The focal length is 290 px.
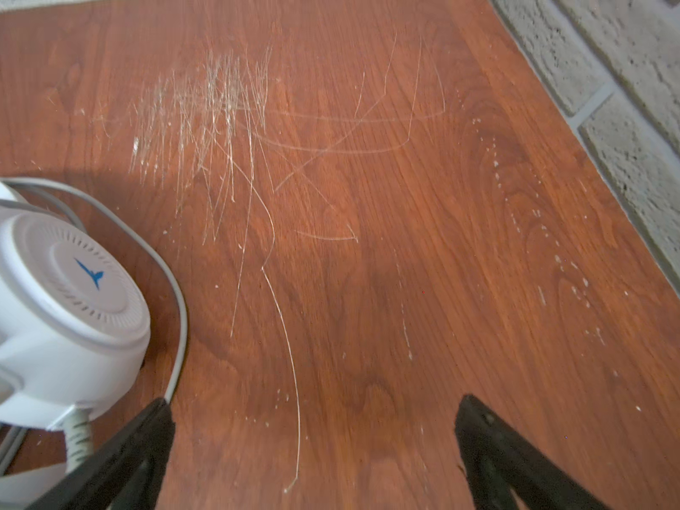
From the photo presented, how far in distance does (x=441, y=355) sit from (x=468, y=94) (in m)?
0.207

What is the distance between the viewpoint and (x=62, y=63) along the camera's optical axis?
0.793ft

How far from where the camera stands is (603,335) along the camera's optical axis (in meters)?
0.190

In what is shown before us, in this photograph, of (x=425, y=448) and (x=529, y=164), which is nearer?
(x=425, y=448)

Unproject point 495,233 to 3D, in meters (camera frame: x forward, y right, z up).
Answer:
(0.209, 0.106, 0.014)

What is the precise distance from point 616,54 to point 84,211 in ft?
1.450

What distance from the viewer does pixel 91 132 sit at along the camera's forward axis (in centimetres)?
21.6

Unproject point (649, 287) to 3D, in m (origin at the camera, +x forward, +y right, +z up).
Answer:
(0.204, 0.196, -0.019)

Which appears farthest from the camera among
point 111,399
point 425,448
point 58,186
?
point 58,186

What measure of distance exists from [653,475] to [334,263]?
193 millimetres

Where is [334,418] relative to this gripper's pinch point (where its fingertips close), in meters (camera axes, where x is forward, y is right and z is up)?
(0.065, 0.007, -0.036)

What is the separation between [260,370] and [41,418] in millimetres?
94

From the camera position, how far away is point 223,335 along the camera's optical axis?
0.170m

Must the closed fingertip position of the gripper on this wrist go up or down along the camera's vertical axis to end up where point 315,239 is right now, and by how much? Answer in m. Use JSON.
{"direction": "up", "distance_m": 0.059}

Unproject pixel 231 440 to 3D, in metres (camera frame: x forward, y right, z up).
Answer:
(0.152, -0.059, -0.094)

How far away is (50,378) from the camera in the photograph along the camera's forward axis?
0.305ft

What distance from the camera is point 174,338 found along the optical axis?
167 millimetres

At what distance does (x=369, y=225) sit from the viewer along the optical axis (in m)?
0.204

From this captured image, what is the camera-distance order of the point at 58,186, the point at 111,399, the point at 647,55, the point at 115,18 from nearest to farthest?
the point at 111,399 → the point at 58,186 → the point at 647,55 → the point at 115,18

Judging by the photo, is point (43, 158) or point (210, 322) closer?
point (210, 322)

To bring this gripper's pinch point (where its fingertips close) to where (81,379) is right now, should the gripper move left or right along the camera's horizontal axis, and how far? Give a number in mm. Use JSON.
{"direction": "left", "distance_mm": 89}

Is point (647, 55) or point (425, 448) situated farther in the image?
point (647, 55)

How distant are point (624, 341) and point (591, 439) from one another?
59mm

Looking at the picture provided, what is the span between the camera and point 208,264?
0.185m

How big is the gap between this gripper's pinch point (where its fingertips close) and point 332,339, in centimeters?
8.0

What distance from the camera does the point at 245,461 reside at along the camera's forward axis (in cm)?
15.0

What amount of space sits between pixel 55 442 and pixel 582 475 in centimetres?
28.0
